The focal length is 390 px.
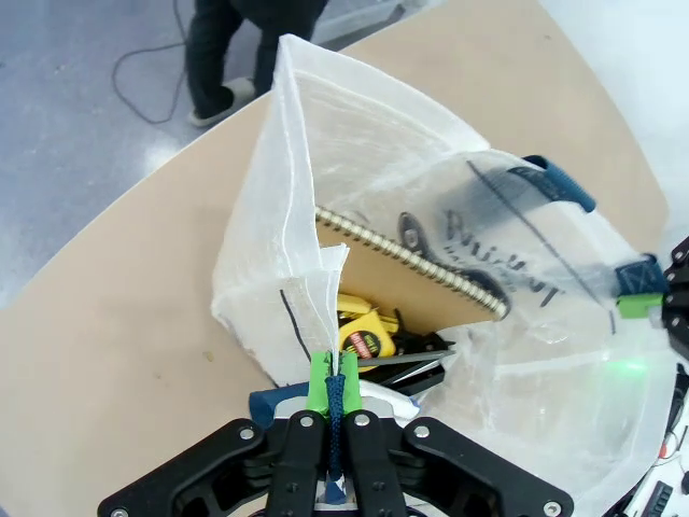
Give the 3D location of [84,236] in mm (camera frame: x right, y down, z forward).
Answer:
(-274, -29, 349)

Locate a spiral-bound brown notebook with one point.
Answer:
(415, 275)

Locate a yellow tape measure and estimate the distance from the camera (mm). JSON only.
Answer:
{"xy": [364, 329], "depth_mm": 341}

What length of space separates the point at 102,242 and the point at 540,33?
30.12 inches

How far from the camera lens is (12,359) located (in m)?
0.31

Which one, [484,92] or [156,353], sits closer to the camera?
[156,353]

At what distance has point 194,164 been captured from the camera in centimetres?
38.7

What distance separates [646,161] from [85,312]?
97.5cm

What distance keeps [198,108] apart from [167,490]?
131.8cm

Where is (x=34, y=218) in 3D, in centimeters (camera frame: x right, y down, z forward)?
(-107.5, -15.8, 104.8)

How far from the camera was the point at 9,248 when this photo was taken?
1010 millimetres

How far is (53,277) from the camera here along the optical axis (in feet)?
1.09

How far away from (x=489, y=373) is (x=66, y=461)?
0.46m

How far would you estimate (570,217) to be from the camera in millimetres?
196

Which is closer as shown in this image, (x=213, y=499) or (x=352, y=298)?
(x=213, y=499)

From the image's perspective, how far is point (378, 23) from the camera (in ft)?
4.65

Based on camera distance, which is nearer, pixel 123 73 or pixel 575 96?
pixel 575 96

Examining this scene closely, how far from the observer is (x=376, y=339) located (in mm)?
345

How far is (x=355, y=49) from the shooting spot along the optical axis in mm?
453
